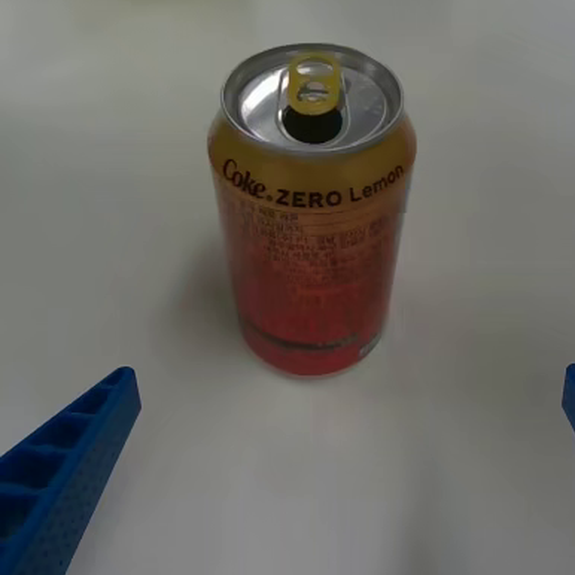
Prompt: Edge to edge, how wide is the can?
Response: About 0.059 meters.

